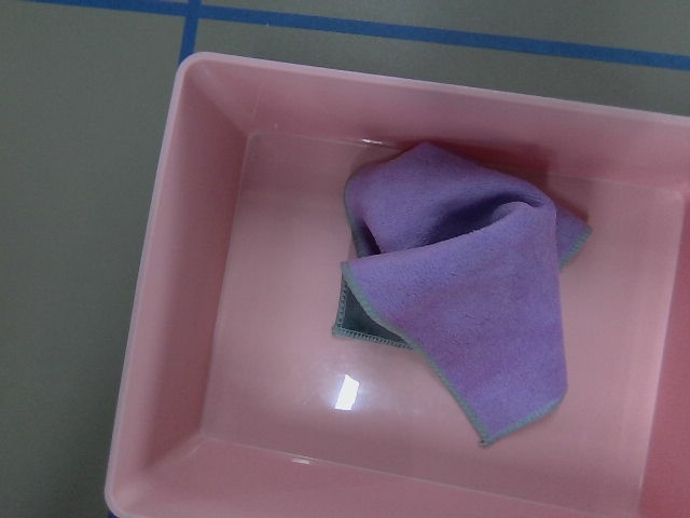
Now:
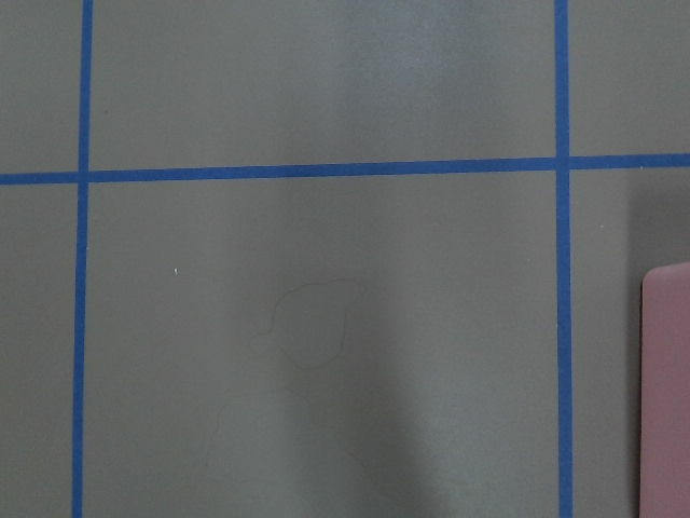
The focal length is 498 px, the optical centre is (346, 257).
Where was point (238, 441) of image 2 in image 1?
out of view
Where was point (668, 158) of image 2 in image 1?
[291, 18]
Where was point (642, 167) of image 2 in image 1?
[264, 25]
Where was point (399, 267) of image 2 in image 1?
[16, 98]
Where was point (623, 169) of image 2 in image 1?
[246, 25]
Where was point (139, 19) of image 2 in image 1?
out of view
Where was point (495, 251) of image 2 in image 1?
[110, 93]
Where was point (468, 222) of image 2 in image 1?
[90, 60]
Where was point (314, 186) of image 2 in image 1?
out of view
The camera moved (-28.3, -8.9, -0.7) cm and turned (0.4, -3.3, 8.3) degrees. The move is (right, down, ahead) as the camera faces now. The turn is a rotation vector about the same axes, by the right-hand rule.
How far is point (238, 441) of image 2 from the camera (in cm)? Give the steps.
Match in image 1: out of view, so can't triangulate
Depth ≈ 41.1 cm
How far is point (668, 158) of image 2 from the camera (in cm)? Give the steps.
Match in image 1: (291, 18)
Lens distortion: small
Corrected for the turn = (291, 18) rotated by (-0.4, 3.3, -8.3) degrees = (287, 32)
Shift in x = 287 − 668 = -381 px
Pixels from centre = 287 − 346 = -59 px
Depth = (focal length × move right − pixels from centre × move ahead) / shift = (498 × (-28.3) − (-59) × (-0.7)) / (-381) = (-14093.4 − 41.3) / (-381) = -14134.7 / (-381) = 37.1 cm
